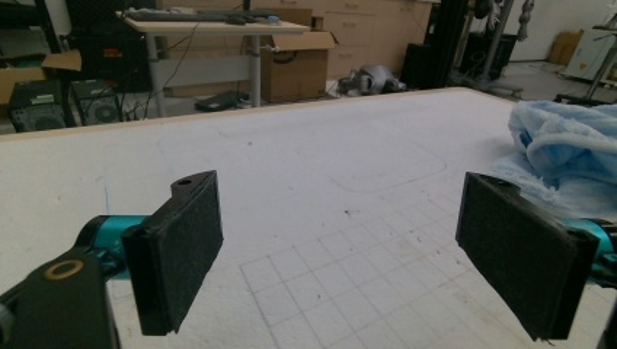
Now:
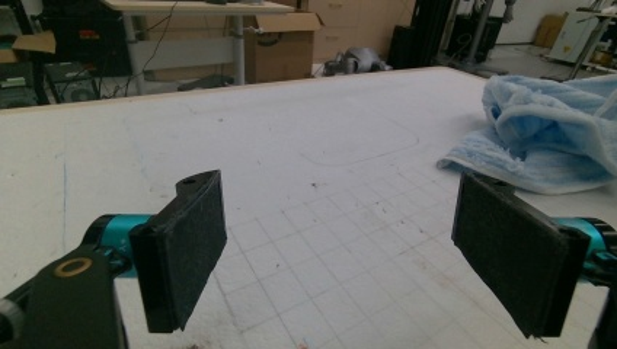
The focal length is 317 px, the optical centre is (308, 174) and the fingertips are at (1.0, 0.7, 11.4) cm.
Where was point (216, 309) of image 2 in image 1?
[261, 341]
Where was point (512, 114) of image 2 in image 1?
[545, 142]
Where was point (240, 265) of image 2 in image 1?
[282, 295]
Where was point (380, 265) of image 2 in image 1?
[420, 298]
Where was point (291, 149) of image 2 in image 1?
[321, 174]
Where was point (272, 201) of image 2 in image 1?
[308, 228]
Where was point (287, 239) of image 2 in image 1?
[325, 268]
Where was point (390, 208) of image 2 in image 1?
[425, 237]
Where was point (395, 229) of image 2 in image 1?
[431, 259]
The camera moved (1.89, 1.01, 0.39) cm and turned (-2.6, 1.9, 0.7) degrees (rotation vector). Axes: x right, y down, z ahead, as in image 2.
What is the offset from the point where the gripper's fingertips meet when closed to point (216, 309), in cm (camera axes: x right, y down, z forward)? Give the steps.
Match in image 1: (261, 341)
Lens distortion: small
Corrected for the turn = (261, 341) rotated by (2.6, -1.9, -0.7) degrees = (253, 324)
Disparity in x = 253 − 216 = 37 px
Pixels from centre = 253 − 308 = -55 px
Depth = (focal length × move right − pixels from centre × move ahead) / disparity = (317 × 1.89 − (-55) × 0.39) / 37 = (599.13 − (-21.45)) / 37 = 620.58 / 37 = 16.8 cm
Right of the camera = (x − centre x) × depth / focal length = (216 − 308) × 16.8 / 317 = -4.9 cm
Down from the camera = (y − centre y) × depth / focal length = (309 − 174) × 16.8 / 317 = 7.2 cm
From the fingertips = (right, down, depth) − fingertips = (-4.9, 7.2, 16.8) − (1.0, 0.7, 11.4) = (-5.9, 6.5, 5.4) cm
Is that point where the fingertips would close? no
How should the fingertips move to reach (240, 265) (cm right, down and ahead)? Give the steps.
Match in image 1: (282, 295)
Lens distortion: small
Corrected for the turn = (282, 295) rotated by (2.6, -1.9, -0.7) degrees = (273, 280)
Disparity in x = 273 − 240 = 33 px
Pixels from centre = 273 − 308 = -35 px
Depth = (focal length × move right − pixels from centre × move ahead) / disparity = (317 × 1.89 − (-35) × 0.39) / 33 = (599.13 − (-13.65)) / 33 = 612.78 / 33 = 18.6 cm
Right of the camera = (x − centre x) × depth / focal length = (240 − 308) × 18.6 / 317 = -4.0 cm
Down from the camera = (y − centre y) × depth / focal length = (265 − 174) × 18.6 / 317 = 5.3 cm
From the fingertips = (right, down, depth) − fingertips = (-4.0, 5.3, 18.6) − (1.0, 0.7, 11.4) = (-5.0, 4.6, 7.2) cm
Is that point where the fingertips would close? no
